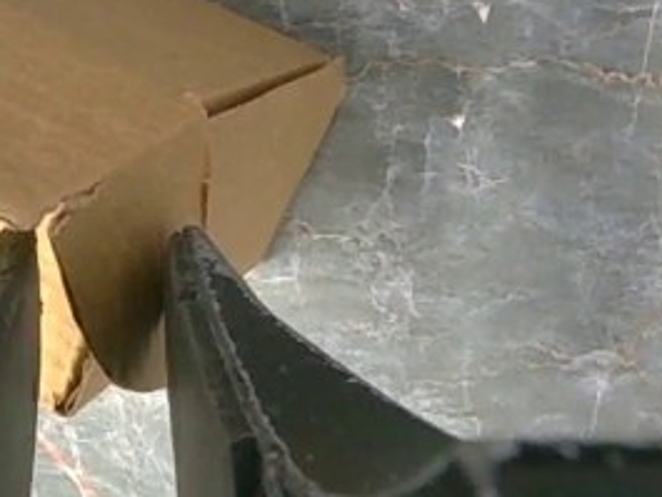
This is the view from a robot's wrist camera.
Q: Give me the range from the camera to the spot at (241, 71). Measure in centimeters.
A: 18.8
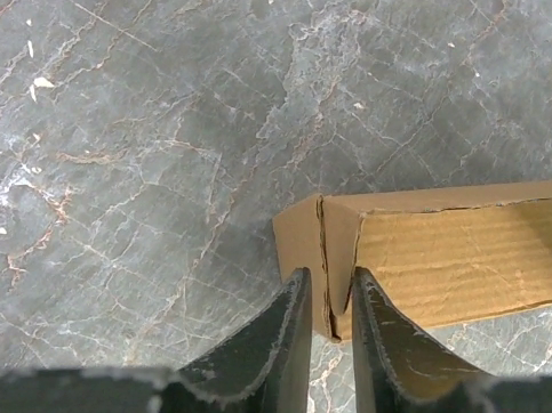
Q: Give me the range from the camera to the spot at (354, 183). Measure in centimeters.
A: 26.7
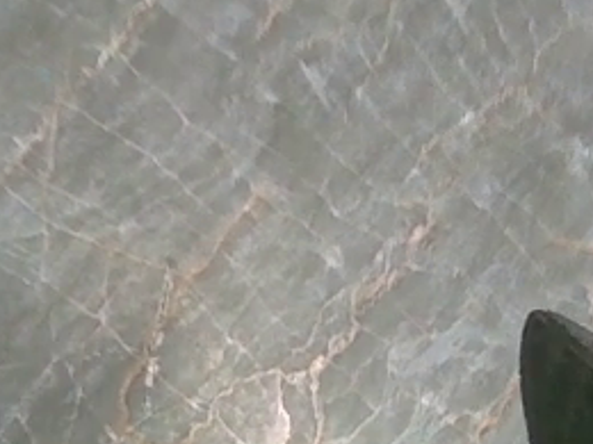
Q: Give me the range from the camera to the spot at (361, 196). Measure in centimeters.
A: 24.7
